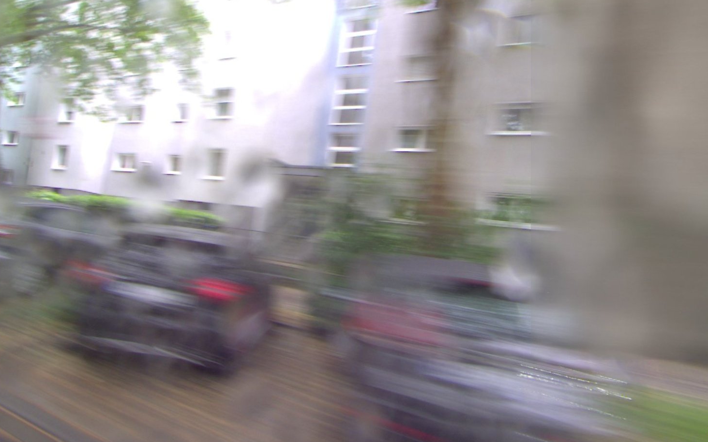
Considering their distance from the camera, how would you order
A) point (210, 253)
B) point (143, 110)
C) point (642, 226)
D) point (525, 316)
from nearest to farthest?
point (525, 316), point (210, 253), point (642, 226), point (143, 110)

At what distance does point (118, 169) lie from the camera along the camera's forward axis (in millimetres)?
27833

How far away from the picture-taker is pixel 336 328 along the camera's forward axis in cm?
753

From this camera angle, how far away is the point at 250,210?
20538 mm

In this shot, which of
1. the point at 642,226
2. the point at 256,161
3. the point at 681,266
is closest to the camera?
the point at 681,266

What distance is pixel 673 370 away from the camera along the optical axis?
30.1 feet

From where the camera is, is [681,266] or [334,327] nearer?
[334,327]

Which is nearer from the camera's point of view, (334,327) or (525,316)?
(525,316)

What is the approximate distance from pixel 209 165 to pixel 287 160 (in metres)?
3.88

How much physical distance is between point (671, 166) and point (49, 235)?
14544 millimetres

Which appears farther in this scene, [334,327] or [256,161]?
[256,161]

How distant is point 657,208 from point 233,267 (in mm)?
13362

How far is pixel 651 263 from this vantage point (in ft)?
42.9

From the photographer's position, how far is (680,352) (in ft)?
32.9

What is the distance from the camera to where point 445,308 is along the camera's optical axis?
2874 millimetres

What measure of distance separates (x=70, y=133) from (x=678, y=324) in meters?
30.0

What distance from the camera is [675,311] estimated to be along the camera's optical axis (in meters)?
12.7

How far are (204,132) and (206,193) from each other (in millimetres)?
2849

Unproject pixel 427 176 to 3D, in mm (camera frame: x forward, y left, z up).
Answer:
(7118, -1068, 616)

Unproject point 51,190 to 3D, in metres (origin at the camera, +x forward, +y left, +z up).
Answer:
(27.81, 18.15, 1.76)

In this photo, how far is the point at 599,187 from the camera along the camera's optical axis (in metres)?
13.9

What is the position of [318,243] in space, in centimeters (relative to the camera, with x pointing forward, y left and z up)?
(1742, 131, -80)

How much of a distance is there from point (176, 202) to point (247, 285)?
19.8 meters
